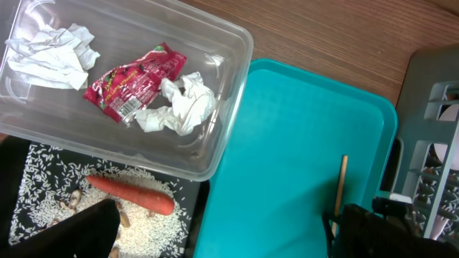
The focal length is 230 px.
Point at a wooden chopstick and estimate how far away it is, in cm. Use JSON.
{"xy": [345, 157], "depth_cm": 41.3}
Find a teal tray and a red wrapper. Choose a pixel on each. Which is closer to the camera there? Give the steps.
Teal tray: pixel (311, 120), depth ~ 39.8 cm
Red wrapper: pixel (125, 90), depth ~ 32.2 cm
Comparison: 32.2 < 39.8
Answer: red wrapper
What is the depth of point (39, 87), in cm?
31.7
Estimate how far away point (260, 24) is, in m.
0.374
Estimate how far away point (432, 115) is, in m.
0.366
